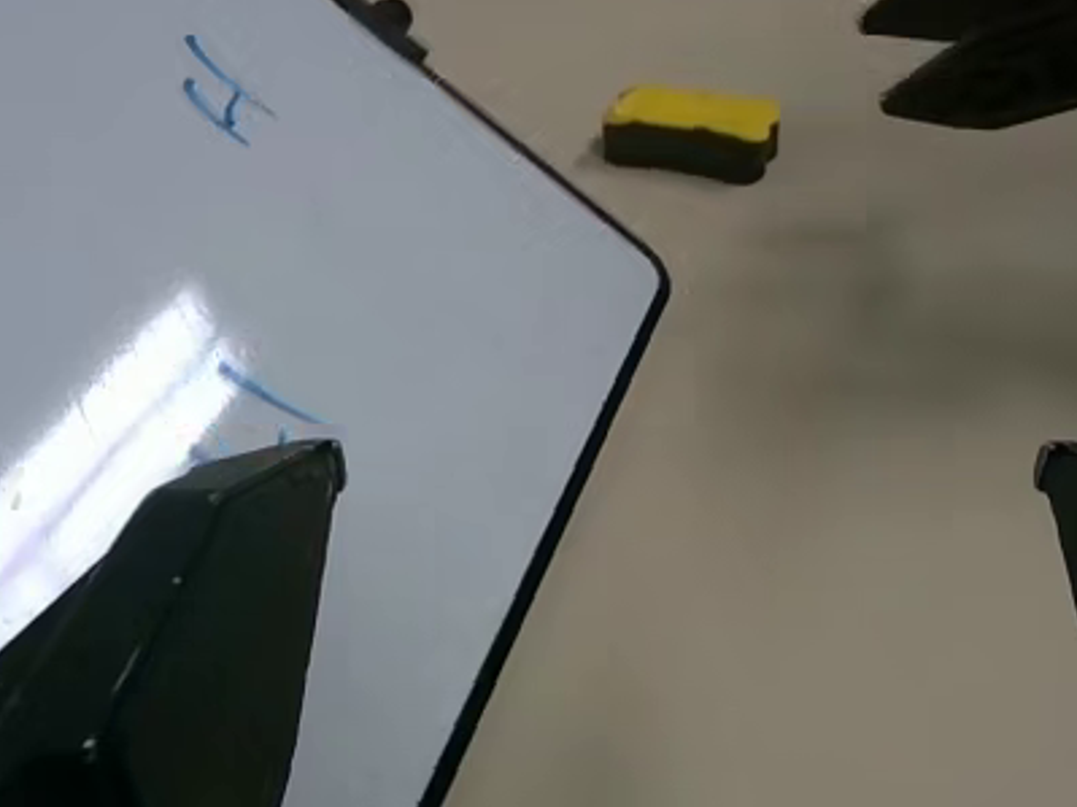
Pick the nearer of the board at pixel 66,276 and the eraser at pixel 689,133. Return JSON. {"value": "board"}
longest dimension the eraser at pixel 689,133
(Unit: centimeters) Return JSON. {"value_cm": 7.1}
